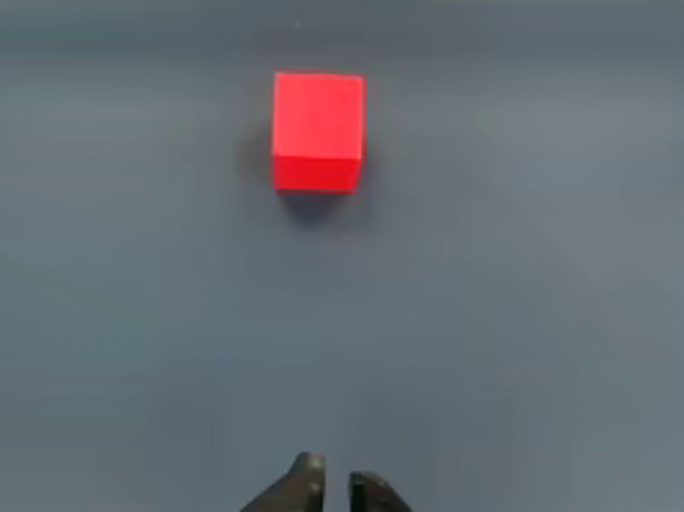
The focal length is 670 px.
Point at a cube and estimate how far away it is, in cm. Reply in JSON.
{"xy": [316, 130], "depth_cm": 22.1}
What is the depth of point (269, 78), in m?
0.251
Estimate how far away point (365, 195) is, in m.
0.246
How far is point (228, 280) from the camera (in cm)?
23.9
